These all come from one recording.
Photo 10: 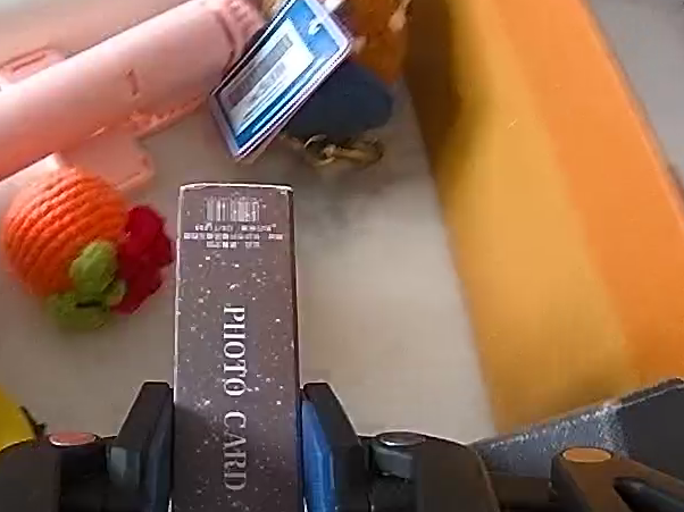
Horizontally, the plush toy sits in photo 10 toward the left.
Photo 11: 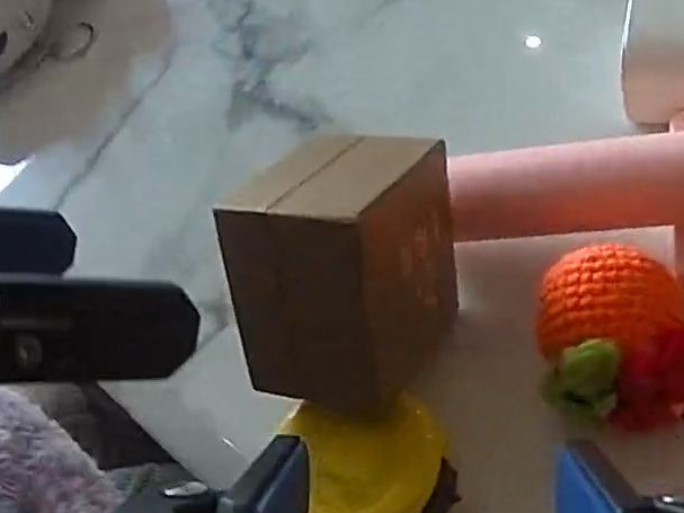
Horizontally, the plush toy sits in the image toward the right.
